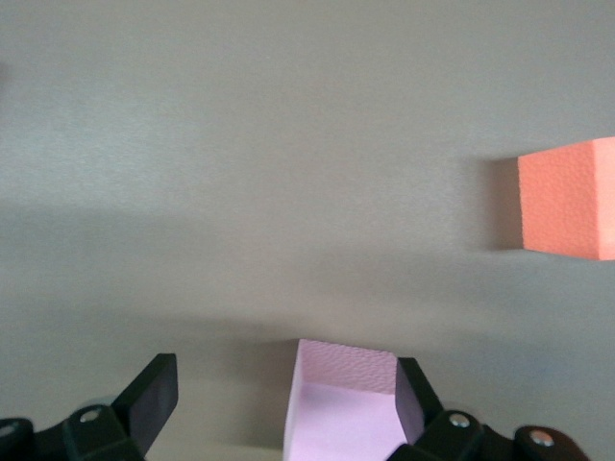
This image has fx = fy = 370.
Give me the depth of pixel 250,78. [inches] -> 8.8 in
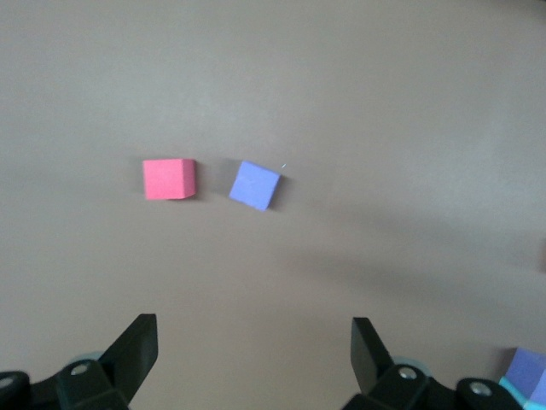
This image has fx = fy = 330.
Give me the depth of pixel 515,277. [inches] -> 21.8 in
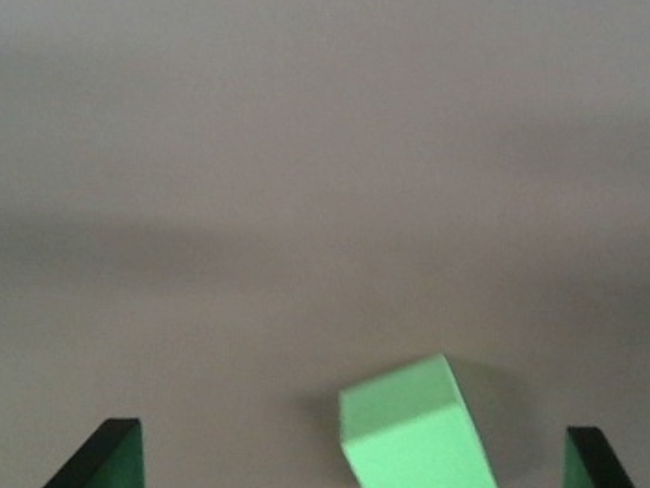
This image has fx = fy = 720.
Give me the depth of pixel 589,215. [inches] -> 14.0 in
